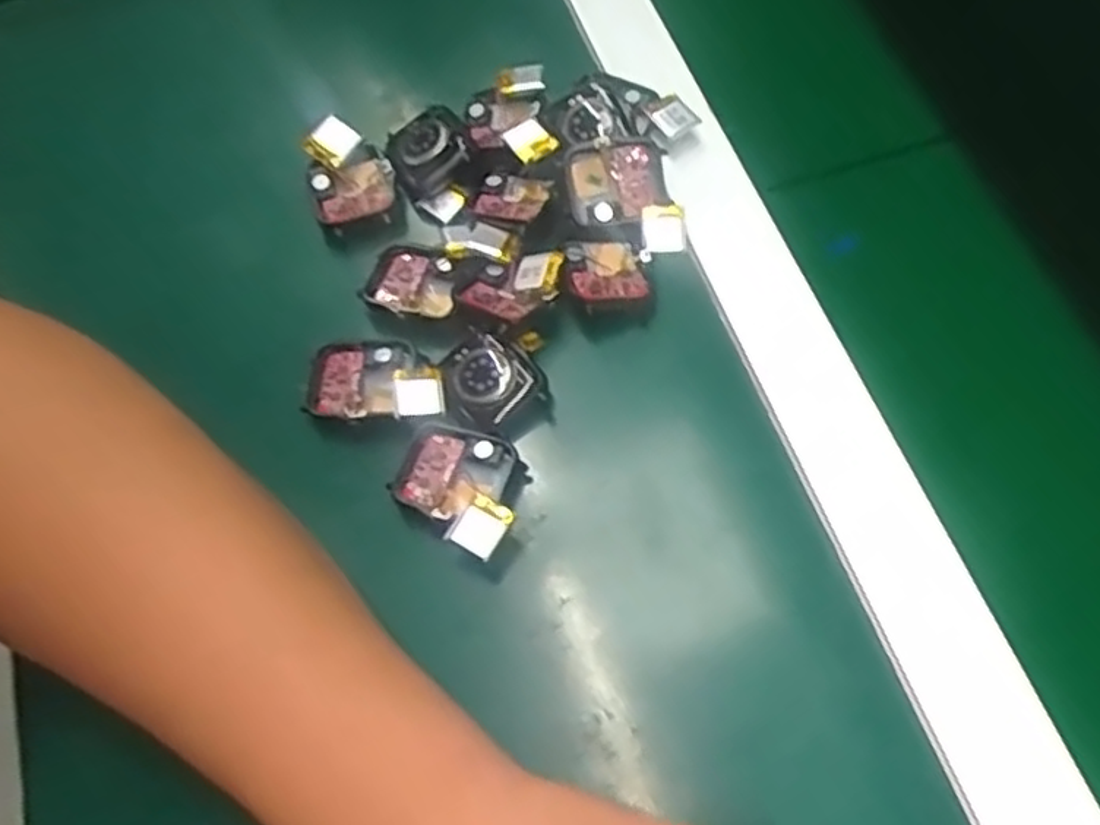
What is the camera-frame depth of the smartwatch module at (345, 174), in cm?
39.0
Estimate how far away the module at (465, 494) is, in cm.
33.4
